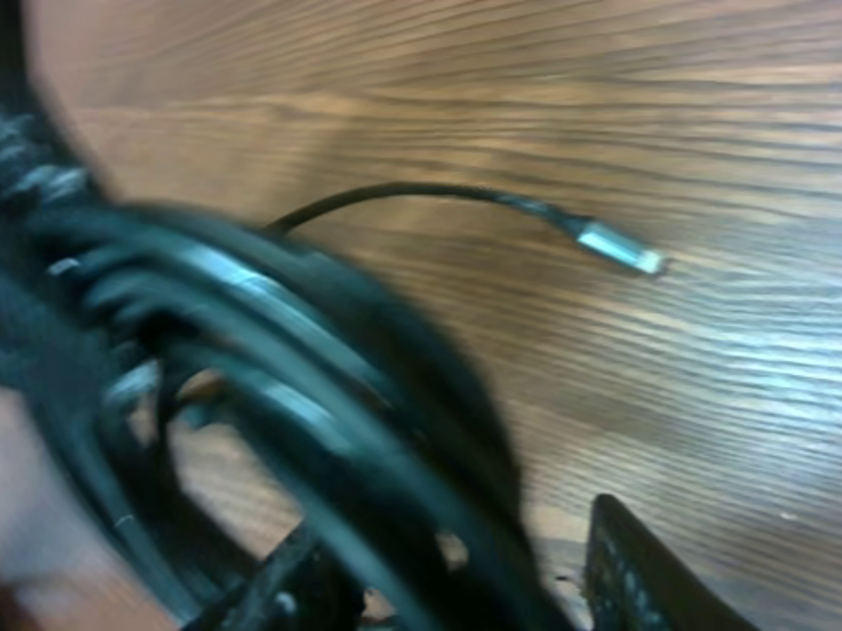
Input: Robot, is the silver-tipped plug @ <599, 237> under 30 cm from your finger tips? Return JSON.
Output: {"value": true}
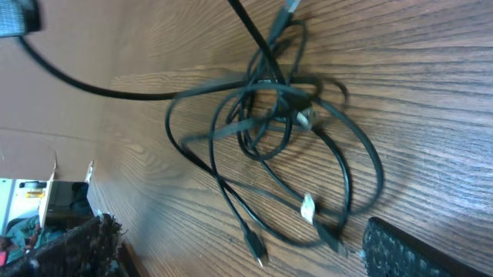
Input: Robot, is the small black plug @ <256, 245> under 8 cm from your finger tips? Return JSON.
Output: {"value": false}
